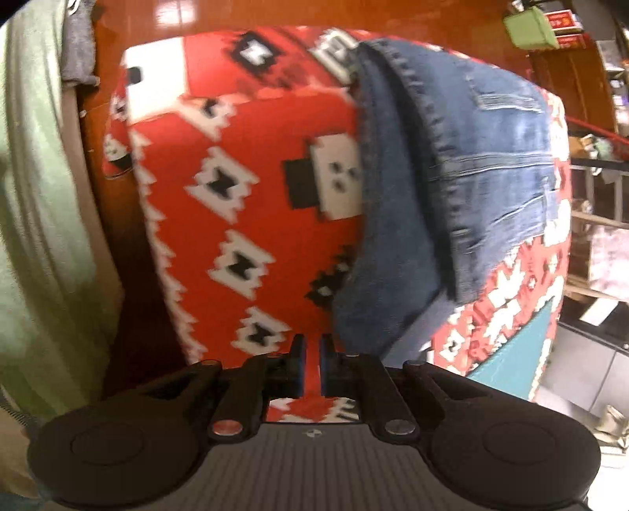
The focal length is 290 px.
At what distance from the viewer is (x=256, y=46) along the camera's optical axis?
12.4 cm

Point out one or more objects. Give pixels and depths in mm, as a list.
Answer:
- jeans (440, 188): 159 mm

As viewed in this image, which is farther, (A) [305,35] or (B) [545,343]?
(B) [545,343]

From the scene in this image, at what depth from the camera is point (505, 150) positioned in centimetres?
18.7

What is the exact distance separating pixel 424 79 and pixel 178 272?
0.597 feet

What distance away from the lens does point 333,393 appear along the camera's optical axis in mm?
97

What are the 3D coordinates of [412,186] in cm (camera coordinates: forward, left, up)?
(16.5, -6.0, 5.3)

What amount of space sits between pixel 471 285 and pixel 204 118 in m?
0.197

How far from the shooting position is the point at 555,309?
0.404m

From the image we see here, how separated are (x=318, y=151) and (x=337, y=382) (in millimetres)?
122

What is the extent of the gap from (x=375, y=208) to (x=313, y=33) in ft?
0.385

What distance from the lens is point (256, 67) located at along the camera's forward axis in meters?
0.128

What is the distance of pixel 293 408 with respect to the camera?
0.197 meters

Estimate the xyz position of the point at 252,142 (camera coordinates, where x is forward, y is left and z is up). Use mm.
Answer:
(140, 32, 68)

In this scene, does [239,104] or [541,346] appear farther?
[541,346]

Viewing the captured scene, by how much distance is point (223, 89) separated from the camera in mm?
126

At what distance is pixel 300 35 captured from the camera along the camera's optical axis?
13.1 centimetres

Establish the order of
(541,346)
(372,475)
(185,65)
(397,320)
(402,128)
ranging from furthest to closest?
1. (541,346)
2. (397,320)
3. (402,128)
4. (185,65)
5. (372,475)
